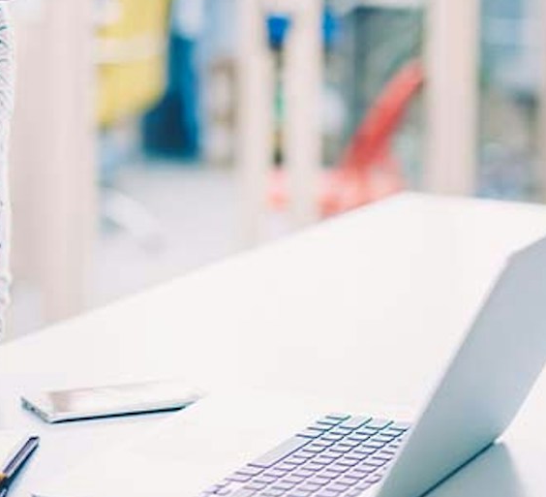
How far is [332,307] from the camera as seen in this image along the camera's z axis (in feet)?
6.29

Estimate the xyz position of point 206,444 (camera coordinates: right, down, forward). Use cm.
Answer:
(-5, 16, 141)

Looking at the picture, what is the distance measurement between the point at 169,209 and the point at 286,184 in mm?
1377

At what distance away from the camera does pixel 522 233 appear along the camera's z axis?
230cm

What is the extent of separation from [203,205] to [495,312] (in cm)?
501

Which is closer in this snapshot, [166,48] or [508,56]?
[508,56]

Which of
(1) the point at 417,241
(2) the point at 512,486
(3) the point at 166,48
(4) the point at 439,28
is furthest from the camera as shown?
(3) the point at 166,48

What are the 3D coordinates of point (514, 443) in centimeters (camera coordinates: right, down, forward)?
(20, 16, 148)

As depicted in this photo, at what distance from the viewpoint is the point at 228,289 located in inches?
77.7

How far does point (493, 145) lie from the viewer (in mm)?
5523

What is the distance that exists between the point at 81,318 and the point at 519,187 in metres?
3.91

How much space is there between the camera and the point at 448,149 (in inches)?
206

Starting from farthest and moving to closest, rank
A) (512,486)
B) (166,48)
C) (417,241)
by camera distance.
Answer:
1. (166,48)
2. (417,241)
3. (512,486)

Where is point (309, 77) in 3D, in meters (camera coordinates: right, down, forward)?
(0.10, -0.45, 4.58)

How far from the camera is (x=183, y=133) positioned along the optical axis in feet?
22.9

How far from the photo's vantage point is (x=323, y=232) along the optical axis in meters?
2.29

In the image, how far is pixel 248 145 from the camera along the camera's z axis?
4.48 meters

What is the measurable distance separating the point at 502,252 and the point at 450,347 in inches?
17.4

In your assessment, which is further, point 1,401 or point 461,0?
point 461,0

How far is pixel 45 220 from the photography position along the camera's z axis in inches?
154

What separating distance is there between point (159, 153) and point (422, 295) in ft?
16.8

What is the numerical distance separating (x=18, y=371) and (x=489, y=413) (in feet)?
1.66
